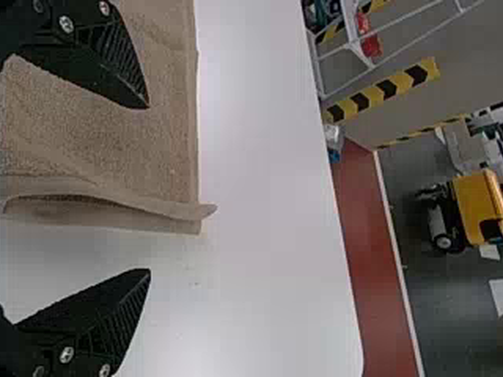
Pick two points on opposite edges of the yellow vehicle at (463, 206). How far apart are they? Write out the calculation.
Actual size ≈ 73.9 cm
Edges: (455, 178), (476, 245)
Apparent size = √((476 − 455)² + (245 − 178)²) = 70 px
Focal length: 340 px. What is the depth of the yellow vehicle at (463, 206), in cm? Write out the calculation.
Distance = focal length × actual size / apparent size = 340 × 73.9 / 70 = 358.9 cm
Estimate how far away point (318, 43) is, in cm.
253.4
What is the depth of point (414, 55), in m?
2.01
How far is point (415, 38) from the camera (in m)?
2.05
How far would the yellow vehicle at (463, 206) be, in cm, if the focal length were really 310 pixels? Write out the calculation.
Distance = focal length × actual size / apparent size = 310 × 73.9 / 70 = 327.3 cm
